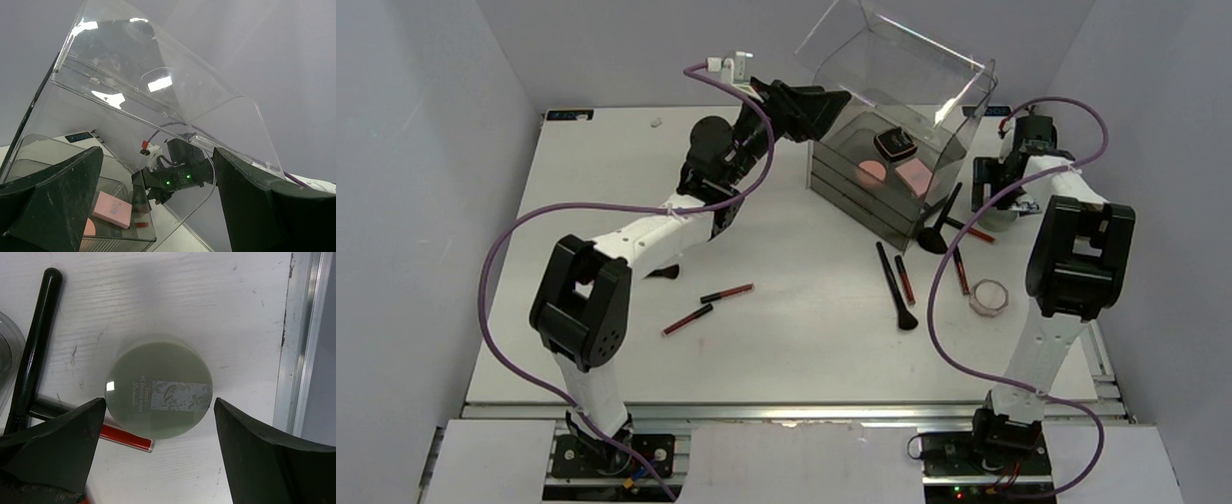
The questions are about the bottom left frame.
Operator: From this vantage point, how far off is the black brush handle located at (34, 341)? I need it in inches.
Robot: Around 5.5in.
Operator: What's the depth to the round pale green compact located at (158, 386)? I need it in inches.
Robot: Somewhere near 5.3in.
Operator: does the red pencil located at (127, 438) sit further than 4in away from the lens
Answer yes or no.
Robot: Yes
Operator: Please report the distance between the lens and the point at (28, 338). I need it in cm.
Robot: It's roughly 13.9cm from the lens.
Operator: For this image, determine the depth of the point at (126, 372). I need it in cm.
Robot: The point at (126, 372) sits about 13.1cm away.
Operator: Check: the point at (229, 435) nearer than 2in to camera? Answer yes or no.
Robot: No
